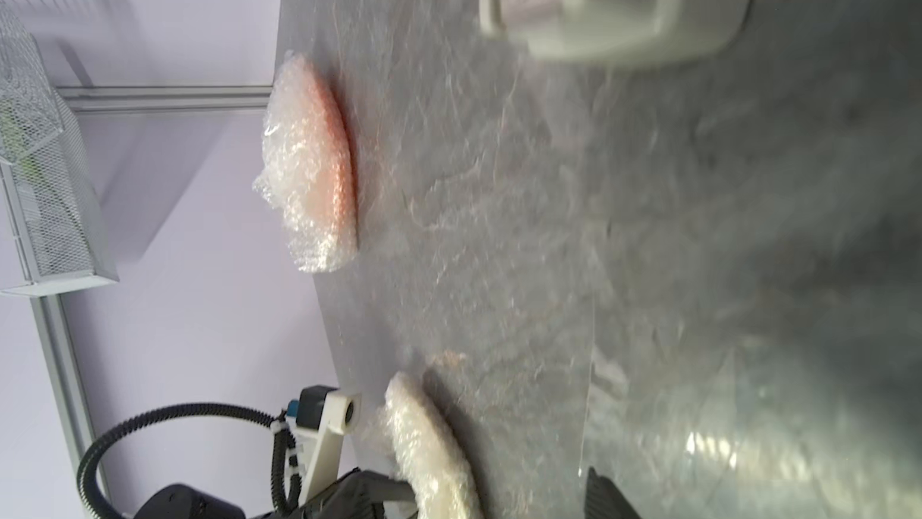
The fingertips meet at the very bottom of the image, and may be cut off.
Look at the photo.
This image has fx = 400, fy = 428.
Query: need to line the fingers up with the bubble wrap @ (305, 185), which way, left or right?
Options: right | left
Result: left
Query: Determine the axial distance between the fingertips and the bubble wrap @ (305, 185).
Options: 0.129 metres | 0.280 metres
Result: 0.280 metres
